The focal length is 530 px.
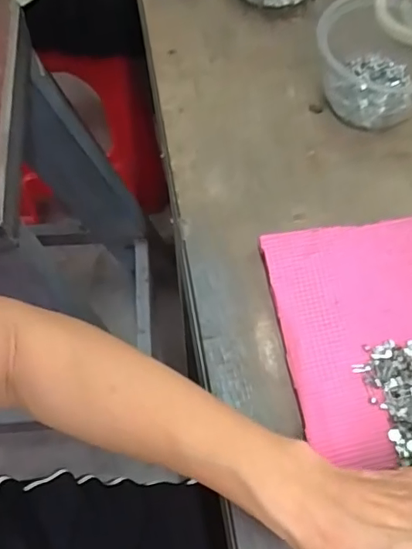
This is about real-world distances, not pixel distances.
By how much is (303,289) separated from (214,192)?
0.114 meters

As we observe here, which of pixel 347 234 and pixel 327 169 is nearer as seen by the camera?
pixel 347 234

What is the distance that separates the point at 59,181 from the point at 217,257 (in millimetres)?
542

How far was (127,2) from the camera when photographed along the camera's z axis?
75.5cm

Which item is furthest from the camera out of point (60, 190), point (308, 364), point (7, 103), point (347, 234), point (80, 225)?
point (80, 225)

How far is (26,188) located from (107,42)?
1.476ft

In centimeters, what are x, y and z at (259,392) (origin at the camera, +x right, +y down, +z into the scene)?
(3.8, 8.6, 36.9)

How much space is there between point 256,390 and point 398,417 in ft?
0.319

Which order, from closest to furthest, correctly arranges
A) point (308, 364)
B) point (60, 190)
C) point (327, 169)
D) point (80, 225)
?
point (308, 364) < point (327, 169) < point (60, 190) < point (80, 225)

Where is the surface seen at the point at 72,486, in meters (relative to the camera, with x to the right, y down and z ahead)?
(-0.137, 0.220, 0.517)

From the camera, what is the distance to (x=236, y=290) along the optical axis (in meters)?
0.409

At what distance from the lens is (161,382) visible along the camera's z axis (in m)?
0.309

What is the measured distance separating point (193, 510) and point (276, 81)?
43.0 centimetres

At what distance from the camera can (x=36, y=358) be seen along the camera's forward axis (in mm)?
307

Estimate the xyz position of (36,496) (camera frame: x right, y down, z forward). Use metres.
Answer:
(-0.164, 0.217, 0.486)

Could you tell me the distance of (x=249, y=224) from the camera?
17.04 inches

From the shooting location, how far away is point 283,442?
293 millimetres

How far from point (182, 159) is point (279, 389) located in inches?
8.49

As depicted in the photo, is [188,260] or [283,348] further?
[188,260]

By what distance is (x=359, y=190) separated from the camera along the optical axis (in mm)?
459

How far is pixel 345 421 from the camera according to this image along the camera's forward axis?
1.144ft

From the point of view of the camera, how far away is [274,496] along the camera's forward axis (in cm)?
26.7

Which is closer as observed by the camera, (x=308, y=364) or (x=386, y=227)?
(x=308, y=364)
